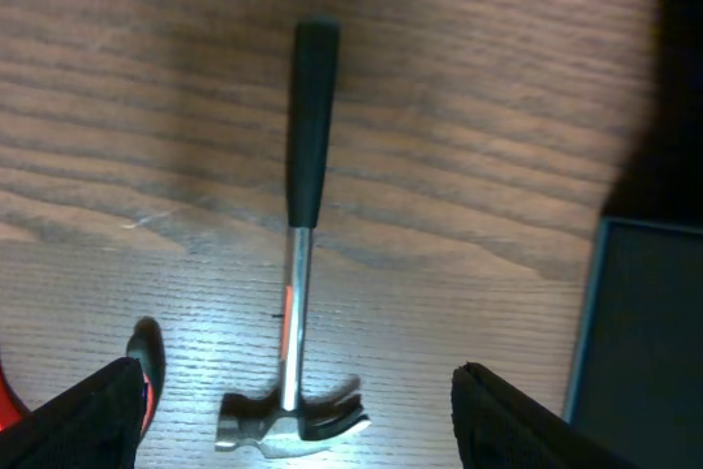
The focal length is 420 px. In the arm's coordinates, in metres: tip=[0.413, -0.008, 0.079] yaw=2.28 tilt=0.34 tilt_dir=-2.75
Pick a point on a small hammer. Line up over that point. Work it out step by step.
Small hammer: pixel (274, 424)
Going straight down, the gripper lands at: (275, 285)
Gap right in the picture ≈ -0.001 m
Gap up in the picture ≈ -0.060 m
Picture right, in the arm's axes = (cos(yaw), sin(yaw)) = (cos(2.28), sin(2.28)) = (-0.651, 0.759)
Picture up, in the arm's axes = (-sin(yaw), cos(yaw)) = (-0.759, -0.651)
Move = gap right × picture right + gap up × picture up = -0.001 × (-0.651, 0.759) + (-0.060) × (-0.759, -0.651) = (0.046, 0.038) m
Goal = tip + move = (0.413, -0.008) + (0.046, 0.038) = (0.459, 0.030) m
Length of the move = √(0.046² + 0.038²) = 0.060 m
Already lined up (within 0.02 m)? 0.060 ≥ 0.02, so no
